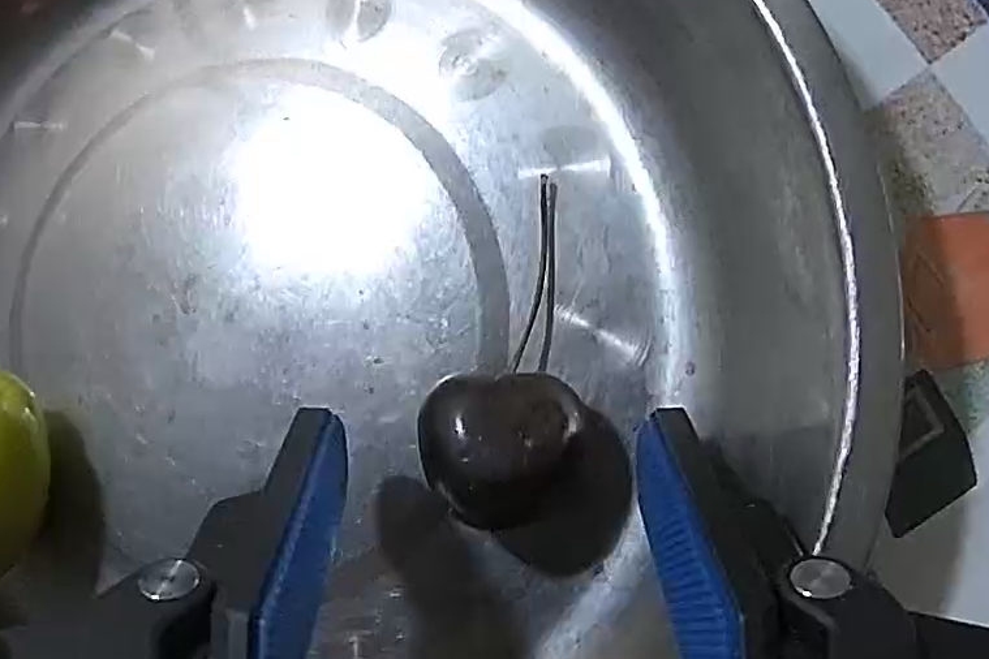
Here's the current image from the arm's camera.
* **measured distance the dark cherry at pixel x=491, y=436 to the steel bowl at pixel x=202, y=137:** 91 mm
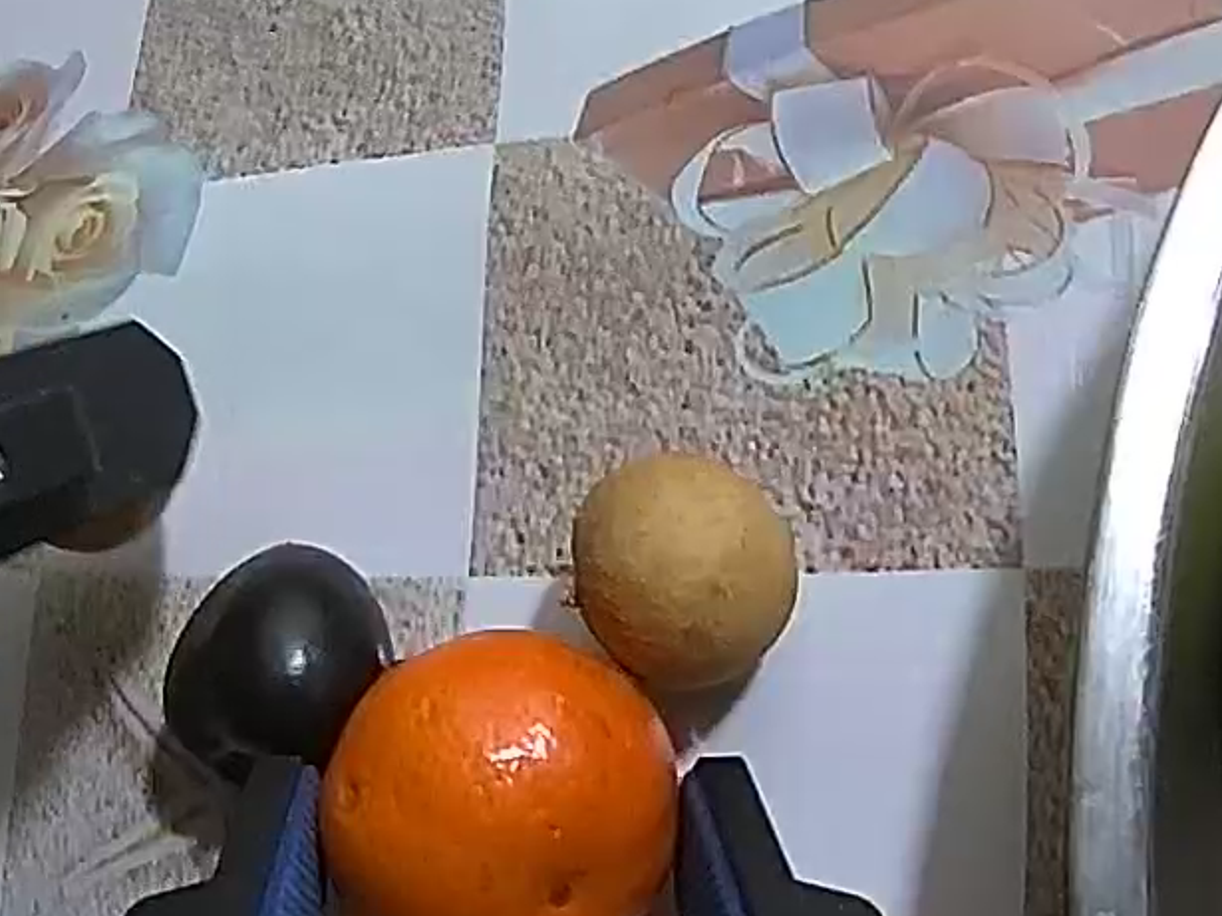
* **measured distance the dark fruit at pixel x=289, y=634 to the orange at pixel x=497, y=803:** 33 mm
